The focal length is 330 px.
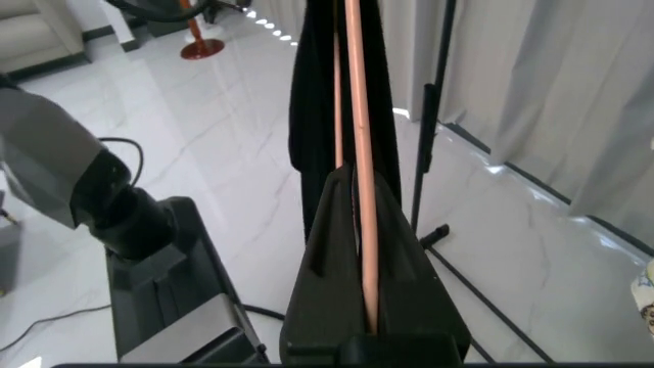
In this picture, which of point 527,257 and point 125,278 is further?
point 527,257

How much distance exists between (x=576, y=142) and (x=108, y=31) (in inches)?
157.71

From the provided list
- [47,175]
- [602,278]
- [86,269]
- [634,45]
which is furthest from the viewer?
[86,269]

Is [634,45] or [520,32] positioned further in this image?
[520,32]

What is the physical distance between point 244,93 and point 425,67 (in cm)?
123.6

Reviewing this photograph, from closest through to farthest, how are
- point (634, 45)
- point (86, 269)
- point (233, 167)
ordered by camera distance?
point (634, 45), point (86, 269), point (233, 167)

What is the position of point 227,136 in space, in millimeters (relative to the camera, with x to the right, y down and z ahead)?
(-592, -294, 1994)

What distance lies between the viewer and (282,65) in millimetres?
2524

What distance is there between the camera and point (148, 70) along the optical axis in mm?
2752

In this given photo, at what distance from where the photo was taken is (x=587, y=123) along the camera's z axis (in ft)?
4.05

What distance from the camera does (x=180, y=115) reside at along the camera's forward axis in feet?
7.28

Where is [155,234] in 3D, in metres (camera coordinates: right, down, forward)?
(-0.236, 0.069, 0.458)

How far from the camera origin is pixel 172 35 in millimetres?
3230

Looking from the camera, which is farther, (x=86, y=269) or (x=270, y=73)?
(x=270, y=73)

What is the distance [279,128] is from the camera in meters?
1.98

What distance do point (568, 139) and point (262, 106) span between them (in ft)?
5.46

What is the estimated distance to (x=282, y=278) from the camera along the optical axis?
4.279 ft

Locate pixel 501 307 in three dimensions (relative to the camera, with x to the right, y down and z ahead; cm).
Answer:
(61.3, 42.5, 114.5)

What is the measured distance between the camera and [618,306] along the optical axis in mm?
1100

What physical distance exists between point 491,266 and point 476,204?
30.6 centimetres

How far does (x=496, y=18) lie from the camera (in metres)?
1.35

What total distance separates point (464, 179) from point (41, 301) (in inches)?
75.06

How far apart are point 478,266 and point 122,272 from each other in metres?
1.20
